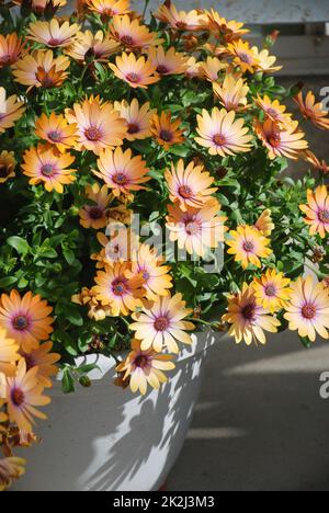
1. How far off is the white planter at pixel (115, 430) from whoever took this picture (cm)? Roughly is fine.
123 centimeters or so.
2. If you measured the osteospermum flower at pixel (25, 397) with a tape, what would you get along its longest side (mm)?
Approximately 59 millimeters.
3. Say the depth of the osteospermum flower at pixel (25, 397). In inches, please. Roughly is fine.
Estimated at 41 inches.
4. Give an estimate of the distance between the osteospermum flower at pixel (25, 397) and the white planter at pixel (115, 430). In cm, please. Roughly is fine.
About 21 centimeters.
